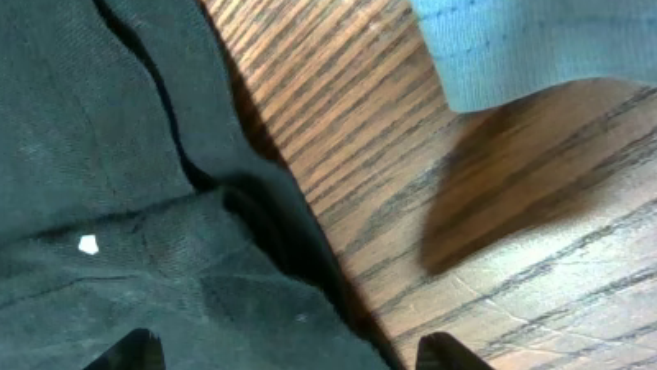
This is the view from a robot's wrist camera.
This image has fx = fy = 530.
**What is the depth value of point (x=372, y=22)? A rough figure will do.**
9 centimetres, roughly.

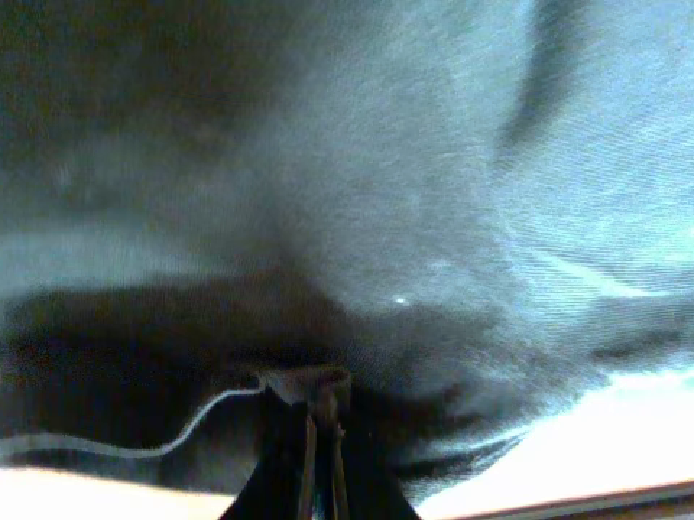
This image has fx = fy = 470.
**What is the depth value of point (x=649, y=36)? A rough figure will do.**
9 centimetres, roughly.

